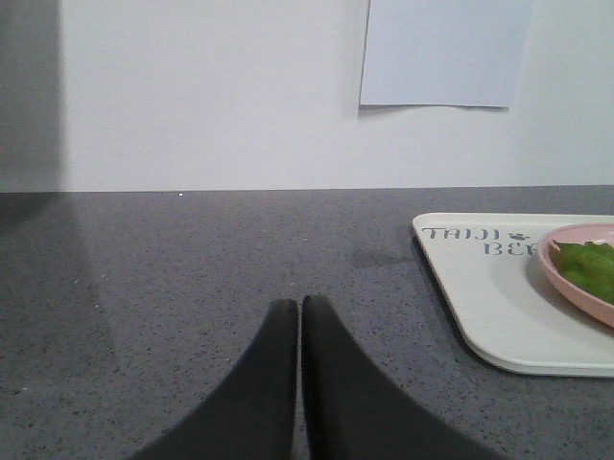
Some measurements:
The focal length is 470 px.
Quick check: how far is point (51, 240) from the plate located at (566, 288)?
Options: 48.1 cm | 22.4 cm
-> 48.1 cm
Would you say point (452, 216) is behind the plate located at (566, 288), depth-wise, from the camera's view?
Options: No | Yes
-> Yes
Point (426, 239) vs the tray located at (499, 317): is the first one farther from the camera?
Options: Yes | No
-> Yes
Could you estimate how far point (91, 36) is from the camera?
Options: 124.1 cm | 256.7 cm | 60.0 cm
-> 60.0 cm
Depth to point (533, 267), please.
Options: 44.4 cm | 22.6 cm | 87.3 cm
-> 44.4 cm
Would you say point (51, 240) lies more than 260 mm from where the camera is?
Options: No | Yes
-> Yes
